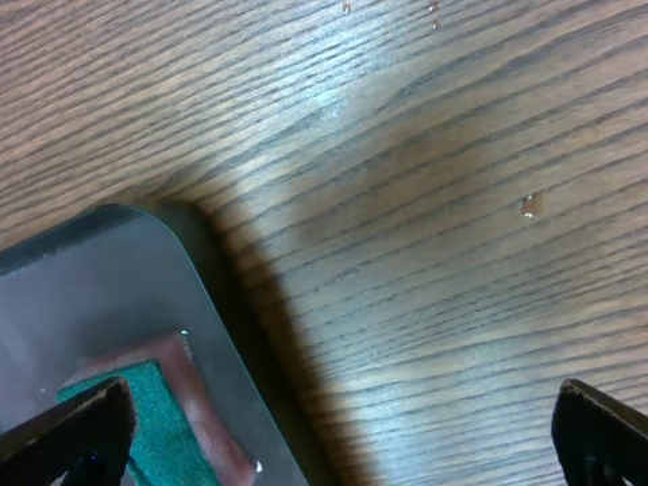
In this image, the depth of the spot at [192, 448] is roughly 0.210 meters.
The photo places the spot at [373, 304] at a depth of 0.201 meters.
As for the spot at [231, 393] and the spot at [213, 50], the farther away is the spot at [231, 393].
The camera depth at the spot at [602, 118] is 0.165 meters.
The direct distance between the spot at [192, 448] and the spot at [577, 23] works out to 0.243 meters.
The distance between the lens and the spot at [577, 23] is 0.157 meters.
